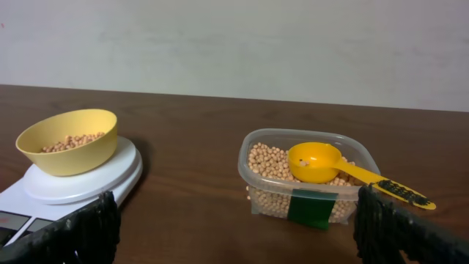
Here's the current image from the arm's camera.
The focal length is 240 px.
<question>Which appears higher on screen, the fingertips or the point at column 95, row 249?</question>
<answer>the fingertips</answer>
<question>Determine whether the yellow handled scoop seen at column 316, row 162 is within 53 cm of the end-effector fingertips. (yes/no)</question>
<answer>yes</answer>
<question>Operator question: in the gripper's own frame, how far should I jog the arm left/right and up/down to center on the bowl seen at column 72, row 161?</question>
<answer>left 19.1 cm, then down 7.8 cm</answer>
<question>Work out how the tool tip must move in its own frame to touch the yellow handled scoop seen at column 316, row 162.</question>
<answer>right 10.9 cm, then down 9.5 cm, then forward 19.4 cm</answer>
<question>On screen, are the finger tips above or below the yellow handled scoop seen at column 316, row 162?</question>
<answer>below</answer>
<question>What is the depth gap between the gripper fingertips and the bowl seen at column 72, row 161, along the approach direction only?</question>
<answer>around 16.6 cm</answer>
